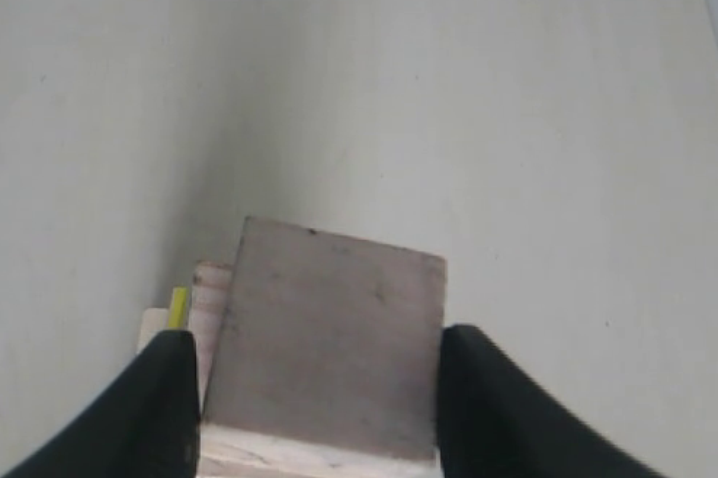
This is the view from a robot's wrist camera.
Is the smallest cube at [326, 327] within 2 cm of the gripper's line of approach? Yes
